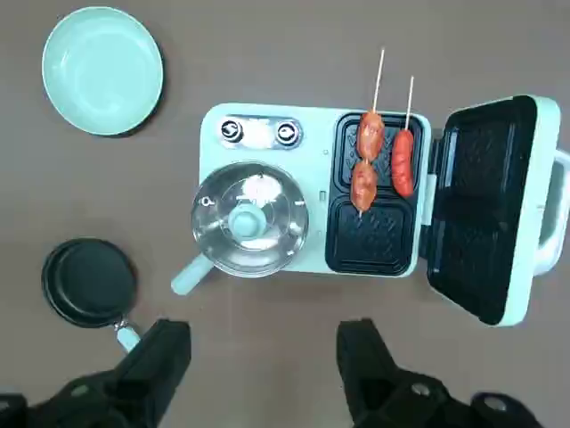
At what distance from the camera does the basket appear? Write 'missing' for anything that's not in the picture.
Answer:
missing
Is there a black grill plate in this image?
Answer:
yes
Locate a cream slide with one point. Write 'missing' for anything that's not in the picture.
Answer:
missing
What's the distance from my viewpoint to the multifunctional cooking machine near x=257, y=114? Write 'missing' for anything that's not in the picture.
Answer:
20.8 inches
How far apart are the hinged black lid near x=486, y=205 and point x=277, y=76 in real space, point to point? Write 'missing' for anything that's not in the picture.
Answer:
14.8 inches
